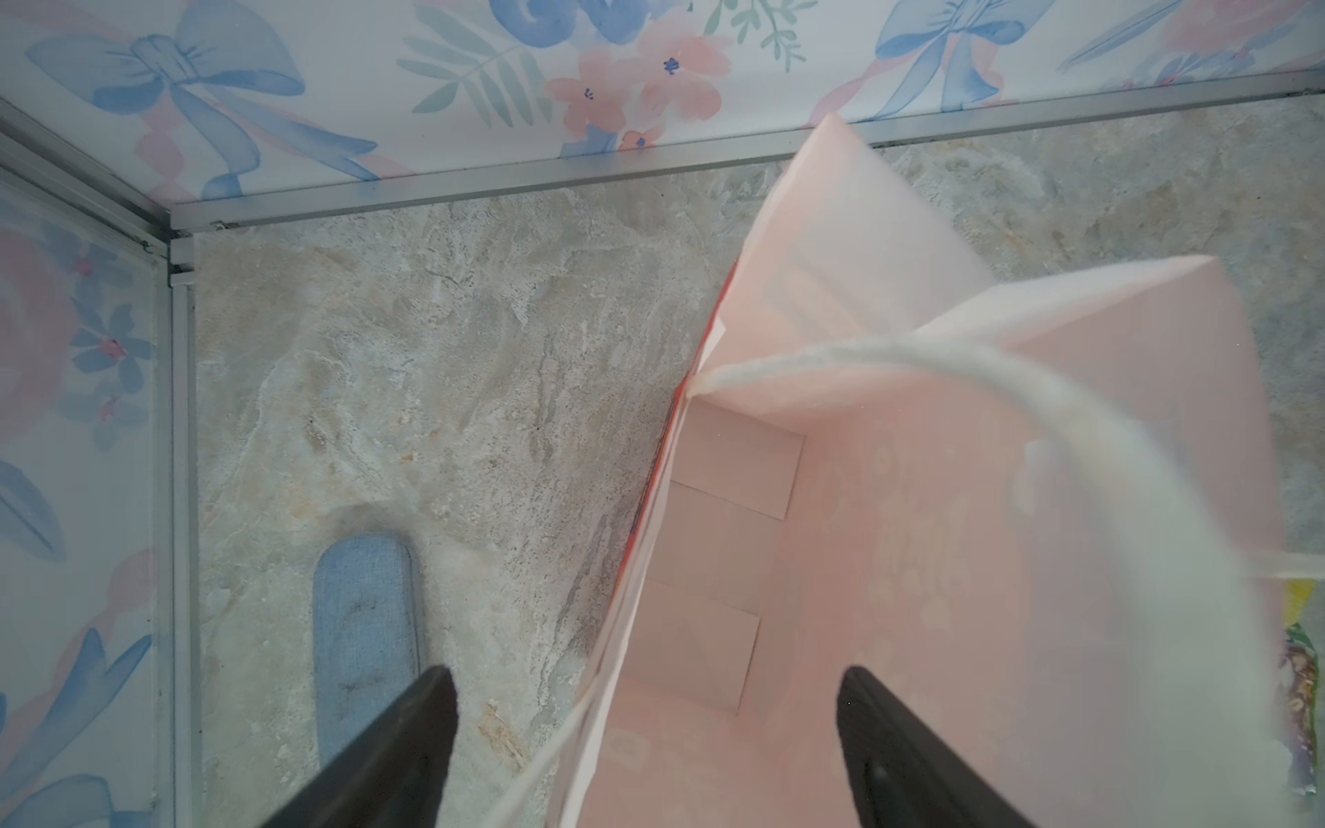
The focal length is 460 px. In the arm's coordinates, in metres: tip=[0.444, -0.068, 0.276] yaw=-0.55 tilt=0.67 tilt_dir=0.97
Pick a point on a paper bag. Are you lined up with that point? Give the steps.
Paper bag: pixel (789, 527)
Going straight down, the gripper lands at: (633, 572)
Error right in the picture ≈ 0.118 m
Error up in the picture ≈ 0.030 m
Picture right, in the arm's axes = (cos(yaw), sin(yaw)) = (cos(-0.55), sin(-0.55)) = (0.853, -0.523)
Picture up, in the arm's axes = (-sin(yaw), cos(yaw)) = (0.523, 0.853)
Move = error right × picture right + error up × picture up = 0.118 × (0.853, -0.523) + 0.030 × (0.523, 0.853) = (0.116, -0.036) m
Target = tip + move = (0.444, -0.068) + (0.116, -0.036) = (0.560, -0.104) m
Length of the move = √(0.116² + (-0.036)²) = 0.121 m
Lined up (within 0.02 m)? 0.121 ≥ 0.02, so no
